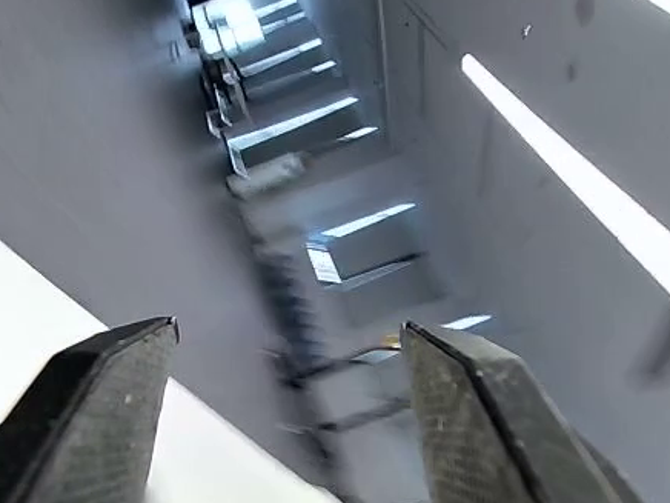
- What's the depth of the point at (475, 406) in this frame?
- Somewhere near 6.5 centimeters.
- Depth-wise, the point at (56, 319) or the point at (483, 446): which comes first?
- The point at (483, 446), it seems.
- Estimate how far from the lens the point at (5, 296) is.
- That's 31.7 centimeters.
